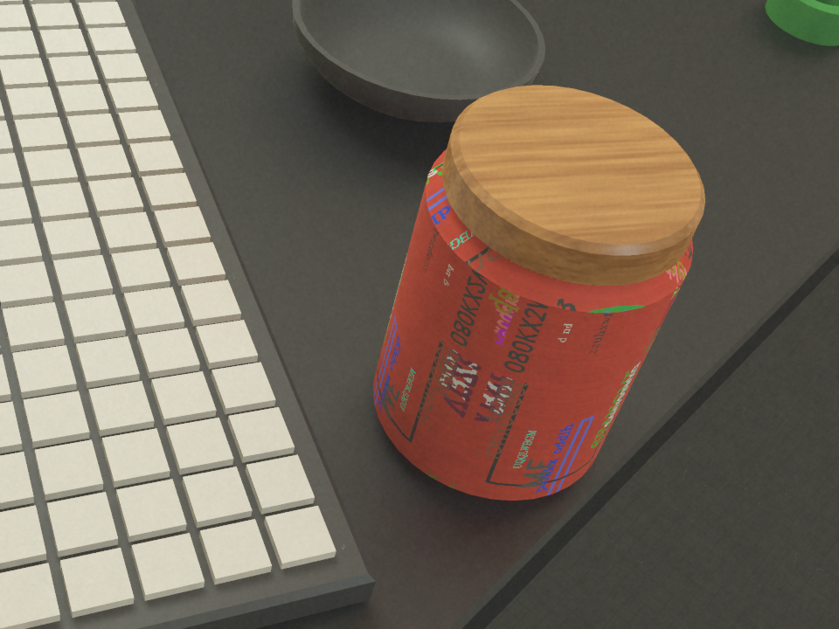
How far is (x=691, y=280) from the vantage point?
1.583 ft

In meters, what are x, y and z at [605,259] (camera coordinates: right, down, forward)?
(0.048, -0.014, 0.310)

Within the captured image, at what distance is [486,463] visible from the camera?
36.5 cm

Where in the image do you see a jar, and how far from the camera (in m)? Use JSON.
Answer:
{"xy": [533, 288], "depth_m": 0.317}

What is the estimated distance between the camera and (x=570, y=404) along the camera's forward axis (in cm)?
34.7

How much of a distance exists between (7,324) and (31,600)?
99 mm

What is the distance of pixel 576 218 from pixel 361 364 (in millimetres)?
125

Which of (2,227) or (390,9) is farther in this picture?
(390,9)

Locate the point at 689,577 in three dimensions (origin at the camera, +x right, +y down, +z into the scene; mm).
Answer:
(345, 337, 1534)

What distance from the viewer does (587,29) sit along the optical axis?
606mm

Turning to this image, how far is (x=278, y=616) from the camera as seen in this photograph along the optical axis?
33.3 centimetres

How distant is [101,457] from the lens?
348 millimetres

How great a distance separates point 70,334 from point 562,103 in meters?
0.17

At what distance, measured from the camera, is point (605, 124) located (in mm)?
347

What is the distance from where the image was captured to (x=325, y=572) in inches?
13.24

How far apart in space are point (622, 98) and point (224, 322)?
26.0 centimetres

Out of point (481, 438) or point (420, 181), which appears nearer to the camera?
point (481, 438)
